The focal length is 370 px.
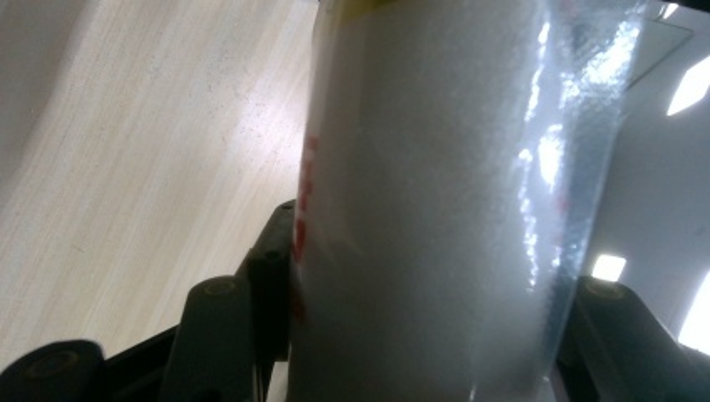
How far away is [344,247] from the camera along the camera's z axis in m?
0.065

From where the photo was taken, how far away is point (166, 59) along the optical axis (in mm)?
179

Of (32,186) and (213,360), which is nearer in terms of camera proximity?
(213,360)

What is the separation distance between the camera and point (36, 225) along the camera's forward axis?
155mm

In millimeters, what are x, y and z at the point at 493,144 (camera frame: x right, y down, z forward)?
(22, -9, 58)

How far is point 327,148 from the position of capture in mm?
65

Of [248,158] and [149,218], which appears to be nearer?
[149,218]

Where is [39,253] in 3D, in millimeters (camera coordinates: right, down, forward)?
(-141, 24, 161)

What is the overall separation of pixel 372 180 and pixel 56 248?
179 millimetres

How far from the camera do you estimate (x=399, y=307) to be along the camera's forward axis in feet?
0.205

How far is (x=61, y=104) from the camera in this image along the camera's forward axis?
0.472 ft

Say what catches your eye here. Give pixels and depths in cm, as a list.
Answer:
- bag (436,193): 5.9 cm

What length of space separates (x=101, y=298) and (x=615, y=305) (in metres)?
0.238

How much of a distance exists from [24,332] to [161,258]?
2.97 inches

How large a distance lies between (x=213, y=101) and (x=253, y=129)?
5.1 centimetres

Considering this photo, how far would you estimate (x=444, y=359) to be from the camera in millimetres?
62

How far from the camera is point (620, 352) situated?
58 mm

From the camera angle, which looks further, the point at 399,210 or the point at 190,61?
the point at 190,61
